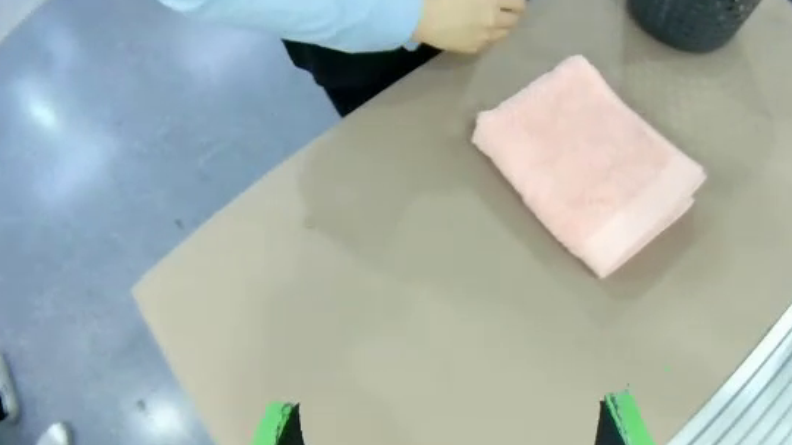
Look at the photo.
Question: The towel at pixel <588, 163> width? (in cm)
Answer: ~24.4 cm

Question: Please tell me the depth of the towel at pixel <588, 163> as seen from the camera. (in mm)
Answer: ~619 mm

